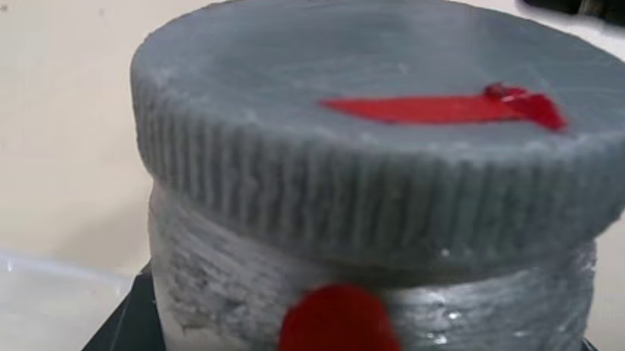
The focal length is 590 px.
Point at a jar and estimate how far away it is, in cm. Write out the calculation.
Location: (485, 282)
Endpoints: (155, 282), (591, 282)
Apparent span = 591 - 155 = 436 px
Actual span ≈ 4.5 cm
Distance = focal length * actual span / apparent span = 590 * 4.5 / 436 = 6.1 cm
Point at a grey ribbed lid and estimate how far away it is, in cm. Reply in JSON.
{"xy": [400, 213], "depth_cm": 5.2}
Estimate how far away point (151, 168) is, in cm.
5.8
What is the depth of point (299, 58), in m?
0.06
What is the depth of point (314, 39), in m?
0.06
